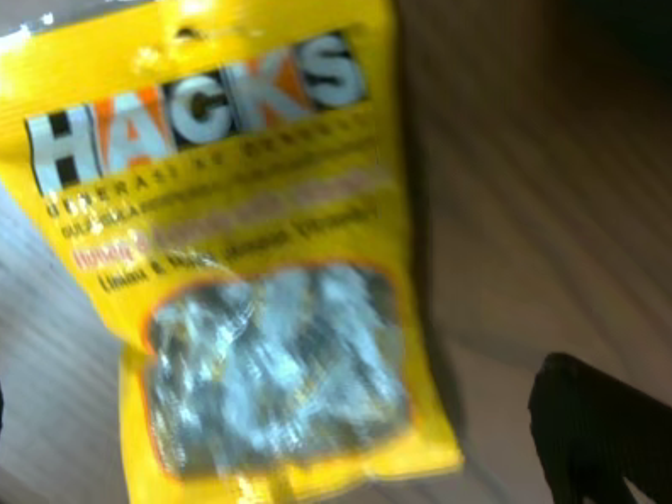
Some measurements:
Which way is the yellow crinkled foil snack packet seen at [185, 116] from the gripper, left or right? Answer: left
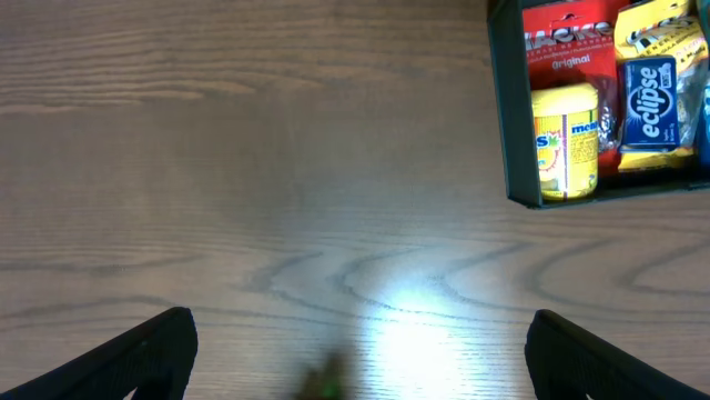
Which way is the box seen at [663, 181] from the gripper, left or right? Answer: right
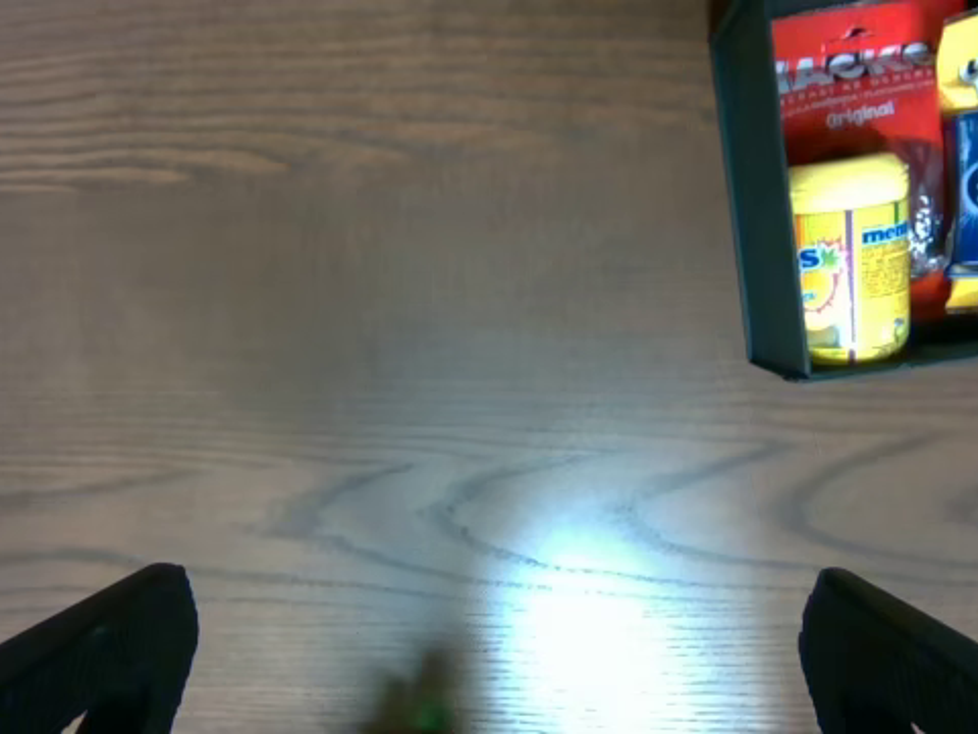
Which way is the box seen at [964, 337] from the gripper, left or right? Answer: right
